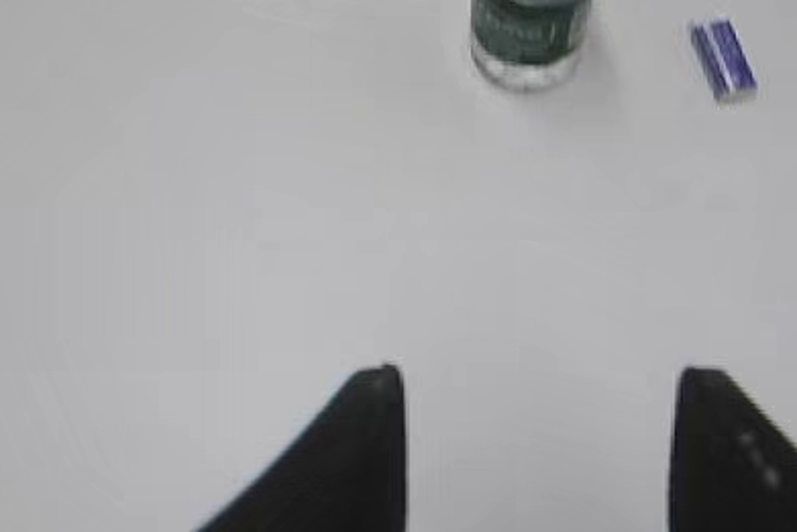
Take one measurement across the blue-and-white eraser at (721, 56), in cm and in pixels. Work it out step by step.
Real size ≈ 4.5 cm
Endpoints: (707, 22), (739, 99)
Apparent size = √((739 − 707)² + (99 − 22)²) = 83 px
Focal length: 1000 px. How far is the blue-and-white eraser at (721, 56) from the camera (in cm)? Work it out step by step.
Depth = focal length × real size / apparent size = 1000 × 4.5 / 83 = 54.2 cm
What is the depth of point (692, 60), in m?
0.53
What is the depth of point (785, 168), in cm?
49.9
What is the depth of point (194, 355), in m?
0.43
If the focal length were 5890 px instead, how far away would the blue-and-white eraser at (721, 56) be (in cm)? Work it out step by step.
Depth = focal length × real size / apparent size = 5890 × 4.5 / 83 = 319.3 cm
